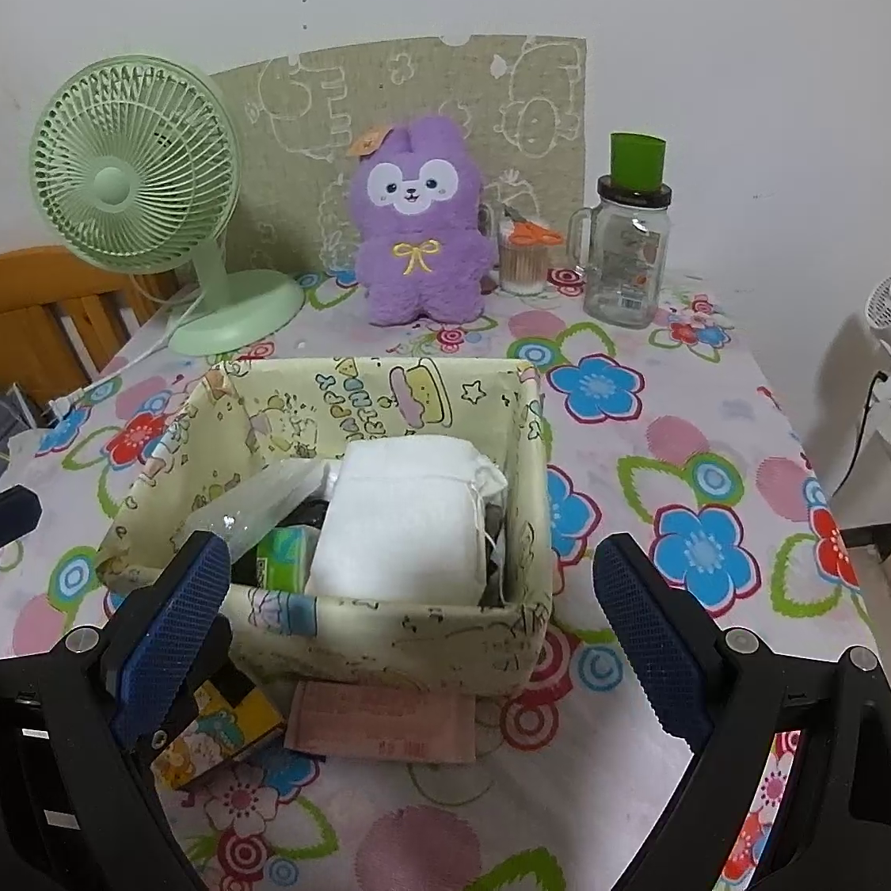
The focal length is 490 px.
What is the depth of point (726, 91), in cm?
38.2
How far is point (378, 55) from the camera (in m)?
0.433
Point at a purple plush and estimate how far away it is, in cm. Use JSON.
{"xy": [424, 256], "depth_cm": 45.0}
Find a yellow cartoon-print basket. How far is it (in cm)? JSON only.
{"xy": [253, 413], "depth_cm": 30.6}
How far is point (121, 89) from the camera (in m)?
0.284
